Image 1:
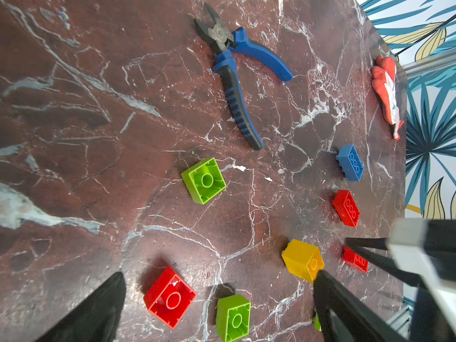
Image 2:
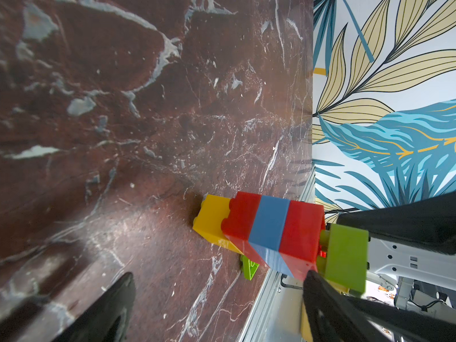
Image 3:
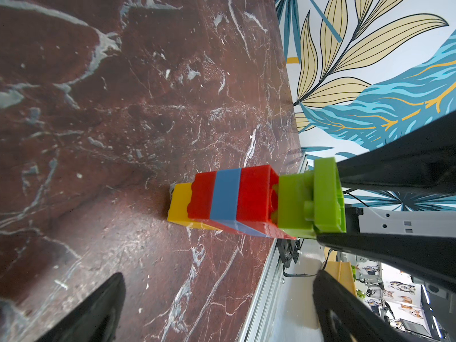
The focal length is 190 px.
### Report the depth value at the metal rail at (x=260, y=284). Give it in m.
0.320

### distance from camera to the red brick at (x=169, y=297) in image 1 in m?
0.169

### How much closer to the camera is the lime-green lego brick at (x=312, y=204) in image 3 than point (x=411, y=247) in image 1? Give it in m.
0.051

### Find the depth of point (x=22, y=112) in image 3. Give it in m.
0.096

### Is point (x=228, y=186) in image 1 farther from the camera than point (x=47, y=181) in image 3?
Yes

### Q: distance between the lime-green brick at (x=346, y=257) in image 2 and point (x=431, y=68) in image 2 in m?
0.624

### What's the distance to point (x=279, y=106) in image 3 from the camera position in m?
0.491

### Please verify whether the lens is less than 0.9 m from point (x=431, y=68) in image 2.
Yes

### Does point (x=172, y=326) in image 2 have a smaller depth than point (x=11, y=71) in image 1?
No

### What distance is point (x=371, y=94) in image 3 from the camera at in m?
0.556

